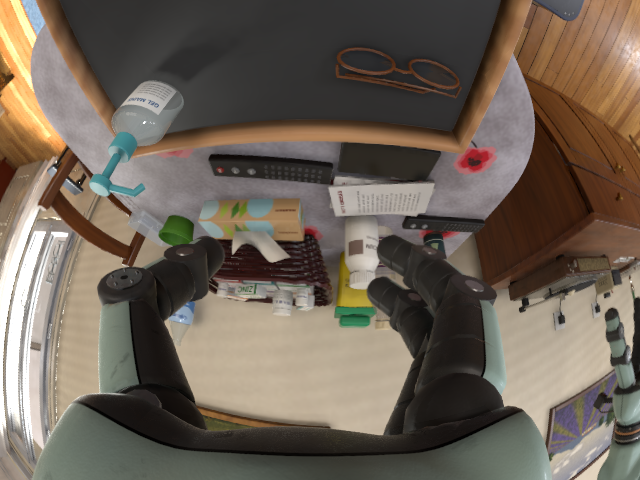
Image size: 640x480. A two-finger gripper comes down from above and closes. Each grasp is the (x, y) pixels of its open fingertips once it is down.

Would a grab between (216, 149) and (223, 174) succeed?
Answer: No

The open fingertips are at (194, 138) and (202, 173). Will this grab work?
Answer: No

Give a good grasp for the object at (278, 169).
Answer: [[268, 181], [272, 146]]

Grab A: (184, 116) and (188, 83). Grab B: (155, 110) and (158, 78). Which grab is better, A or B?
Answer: B

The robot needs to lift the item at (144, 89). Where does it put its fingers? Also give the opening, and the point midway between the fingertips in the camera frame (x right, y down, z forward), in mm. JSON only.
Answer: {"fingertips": [[129, 83], [172, 106]], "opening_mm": 65, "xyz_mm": [-191, -164, 195]}

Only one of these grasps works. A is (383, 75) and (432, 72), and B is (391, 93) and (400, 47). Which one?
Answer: B

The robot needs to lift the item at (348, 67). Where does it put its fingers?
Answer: [[393, 91], [402, 49]]

